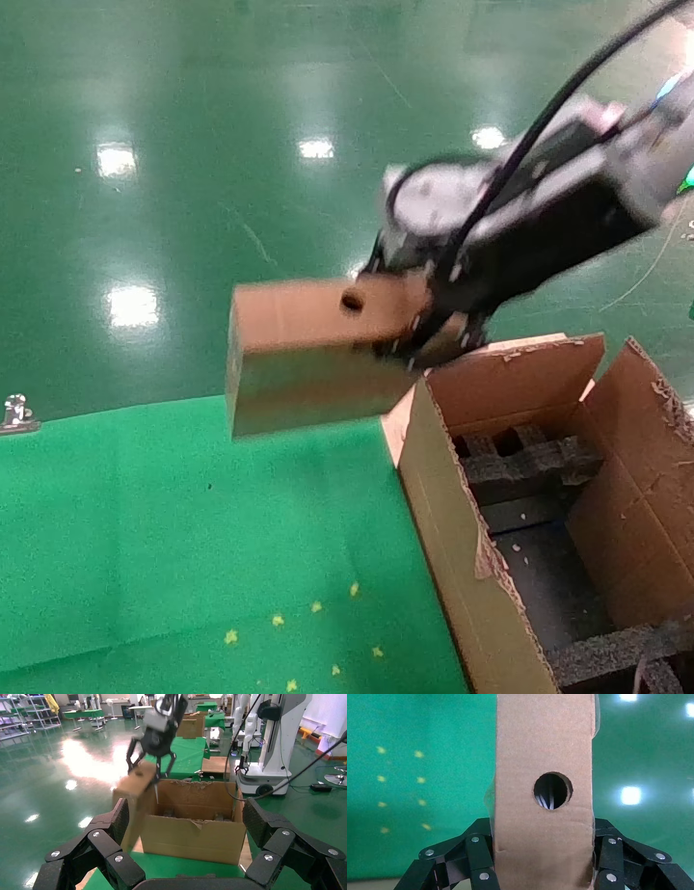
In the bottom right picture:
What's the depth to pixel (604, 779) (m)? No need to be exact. Pixel (604, 779) sits about 0.63 m away.
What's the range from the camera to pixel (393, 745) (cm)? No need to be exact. I'd estimate 52 cm.
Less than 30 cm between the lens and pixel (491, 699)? No
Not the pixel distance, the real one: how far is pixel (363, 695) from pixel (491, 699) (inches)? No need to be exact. Roughly 11 in.
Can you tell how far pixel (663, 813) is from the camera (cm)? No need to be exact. Somewhere near 66 cm.
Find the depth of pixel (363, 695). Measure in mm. The depth is 519 mm.
